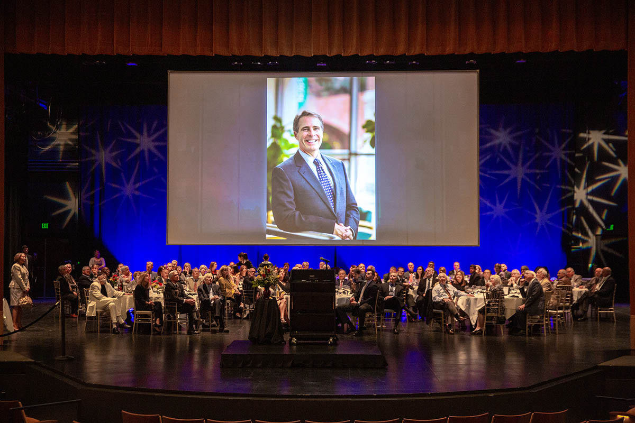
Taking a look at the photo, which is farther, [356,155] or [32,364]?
[356,155]

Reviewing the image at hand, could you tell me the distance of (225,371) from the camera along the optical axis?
754 cm

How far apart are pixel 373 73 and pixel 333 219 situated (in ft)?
9.15

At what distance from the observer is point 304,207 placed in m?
11.3

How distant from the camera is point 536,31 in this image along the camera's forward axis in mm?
9305

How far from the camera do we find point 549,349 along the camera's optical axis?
915 cm

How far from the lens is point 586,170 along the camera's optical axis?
16469 millimetres

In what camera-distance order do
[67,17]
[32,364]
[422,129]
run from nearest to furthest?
1. [32,364]
2. [67,17]
3. [422,129]

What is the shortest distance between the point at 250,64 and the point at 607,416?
33.0 ft

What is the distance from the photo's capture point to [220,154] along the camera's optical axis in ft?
36.3

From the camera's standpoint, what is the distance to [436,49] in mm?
9500

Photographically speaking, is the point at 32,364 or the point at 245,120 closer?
the point at 32,364

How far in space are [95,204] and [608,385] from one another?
13.8 meters

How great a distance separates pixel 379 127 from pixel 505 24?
9.55ft

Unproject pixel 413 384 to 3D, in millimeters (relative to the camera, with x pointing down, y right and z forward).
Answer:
(1963, 1088, 6824)

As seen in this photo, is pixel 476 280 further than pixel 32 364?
Yes

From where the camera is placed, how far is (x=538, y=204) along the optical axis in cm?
1659

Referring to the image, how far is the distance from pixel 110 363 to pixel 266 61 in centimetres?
746

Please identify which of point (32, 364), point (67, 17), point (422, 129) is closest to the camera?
point (32, 364)

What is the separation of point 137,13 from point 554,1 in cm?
642

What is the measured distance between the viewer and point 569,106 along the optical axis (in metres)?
16.5

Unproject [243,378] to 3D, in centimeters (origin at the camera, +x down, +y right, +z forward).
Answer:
(198, -88, 713)

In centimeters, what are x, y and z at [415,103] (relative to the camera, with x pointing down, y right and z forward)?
(-198, 179, 1102)
